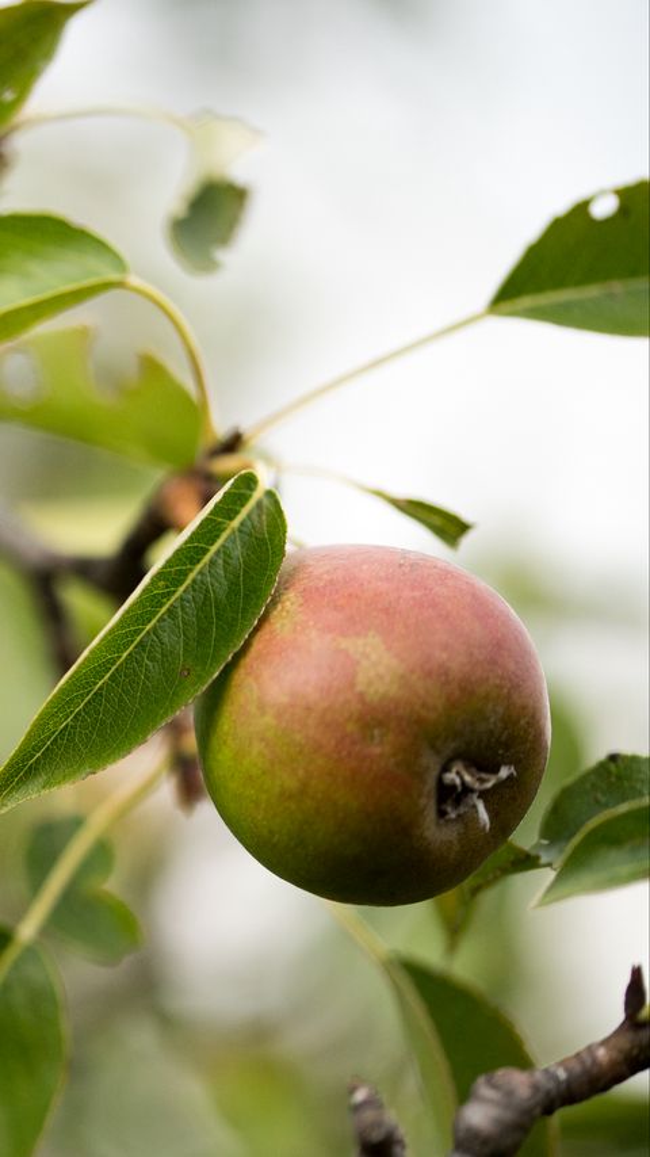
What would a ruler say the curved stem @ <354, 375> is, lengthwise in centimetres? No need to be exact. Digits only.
5

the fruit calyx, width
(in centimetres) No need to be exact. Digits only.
1

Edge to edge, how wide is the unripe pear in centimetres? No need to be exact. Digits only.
5

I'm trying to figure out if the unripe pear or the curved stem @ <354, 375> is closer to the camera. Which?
unripe pear

